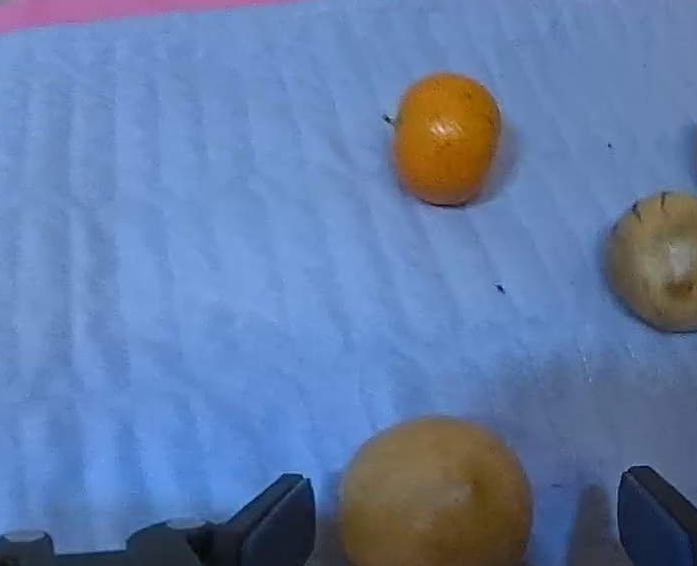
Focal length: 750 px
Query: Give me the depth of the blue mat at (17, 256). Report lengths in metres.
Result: Roughly 0.201 m.
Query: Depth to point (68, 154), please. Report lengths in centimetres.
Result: I'd estimate 22.9 cm.
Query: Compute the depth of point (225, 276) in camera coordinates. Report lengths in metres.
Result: Estimated at 0.211 m.
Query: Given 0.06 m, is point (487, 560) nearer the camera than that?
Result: no
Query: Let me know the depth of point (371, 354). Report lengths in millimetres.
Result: Its depth is about 200 mm.
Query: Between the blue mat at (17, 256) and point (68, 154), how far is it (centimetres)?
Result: The distance is about 4.4 cm.
